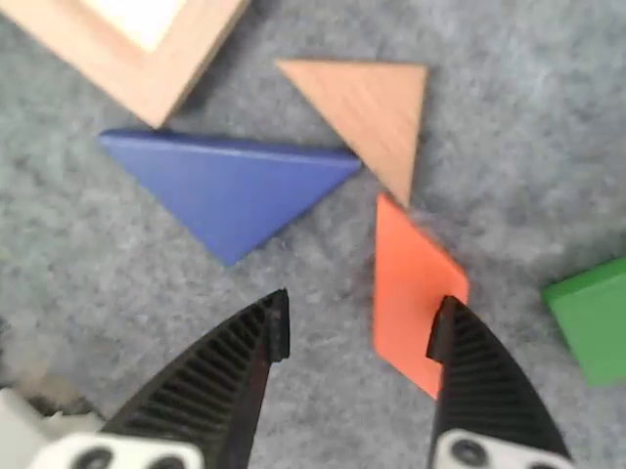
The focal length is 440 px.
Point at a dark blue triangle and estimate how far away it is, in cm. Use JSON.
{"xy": [230, 186], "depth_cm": 11.6}
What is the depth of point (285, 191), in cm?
11.5
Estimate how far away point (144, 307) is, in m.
0.144
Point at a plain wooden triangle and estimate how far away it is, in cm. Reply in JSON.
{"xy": [367, 102], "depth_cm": 10.3}
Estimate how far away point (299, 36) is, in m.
0.105
